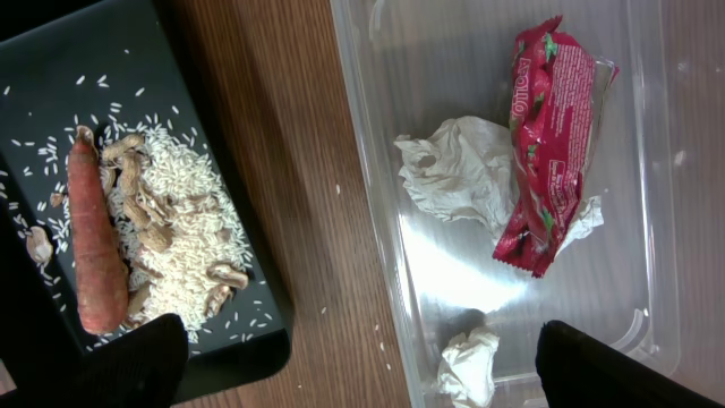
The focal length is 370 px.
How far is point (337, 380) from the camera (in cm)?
27.9
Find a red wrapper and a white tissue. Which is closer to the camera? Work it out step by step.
Red wrapper: at (562, 78), depth ≈ 19.3 cm
White tissue: at (467, 364), depth ≈ 23.9 cm
Compare the depths: 19.3 < 23.9
Closer to the camera: red wrapper
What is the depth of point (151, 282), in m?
0.256
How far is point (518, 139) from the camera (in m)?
0.197
